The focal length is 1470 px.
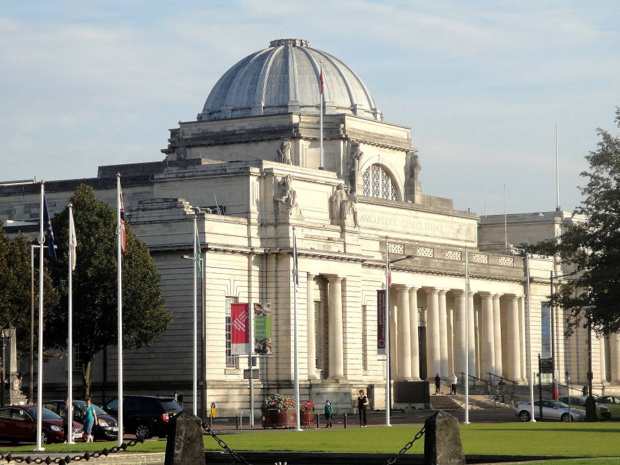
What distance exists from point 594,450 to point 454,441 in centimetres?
1337

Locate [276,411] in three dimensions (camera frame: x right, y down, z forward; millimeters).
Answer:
(-1762, 9373, 76880)

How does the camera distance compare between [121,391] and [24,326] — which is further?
[24,326]

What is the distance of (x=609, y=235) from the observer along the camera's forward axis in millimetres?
76024

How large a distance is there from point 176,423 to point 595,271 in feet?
142

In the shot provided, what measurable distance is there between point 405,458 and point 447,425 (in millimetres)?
9340

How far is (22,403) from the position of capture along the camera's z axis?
7035 centimetres

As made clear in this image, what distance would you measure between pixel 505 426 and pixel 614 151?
53.2 ft

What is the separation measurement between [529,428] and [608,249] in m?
11.7

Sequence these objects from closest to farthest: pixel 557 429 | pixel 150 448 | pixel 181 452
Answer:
pixel 181 452
pixel 150 448
pixel 557 429

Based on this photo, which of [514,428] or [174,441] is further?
[514,428]

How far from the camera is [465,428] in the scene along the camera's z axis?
224 feet

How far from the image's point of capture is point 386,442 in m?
55.1

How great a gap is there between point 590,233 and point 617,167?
448 centimetres

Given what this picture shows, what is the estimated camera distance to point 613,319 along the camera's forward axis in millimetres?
77585

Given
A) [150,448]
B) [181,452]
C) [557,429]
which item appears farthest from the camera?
[557,429]

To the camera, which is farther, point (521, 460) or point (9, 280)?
point (9, 280)

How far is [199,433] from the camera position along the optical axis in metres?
38.0

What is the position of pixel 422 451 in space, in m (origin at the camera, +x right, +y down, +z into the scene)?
(3.73, 7.28, 48.71)

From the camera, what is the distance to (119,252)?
57.0 meters

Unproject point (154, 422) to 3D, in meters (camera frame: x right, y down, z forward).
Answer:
(-7.12, 8.69, 67.27)

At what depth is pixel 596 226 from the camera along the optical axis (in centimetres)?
7765

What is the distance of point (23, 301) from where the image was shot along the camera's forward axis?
7991cm
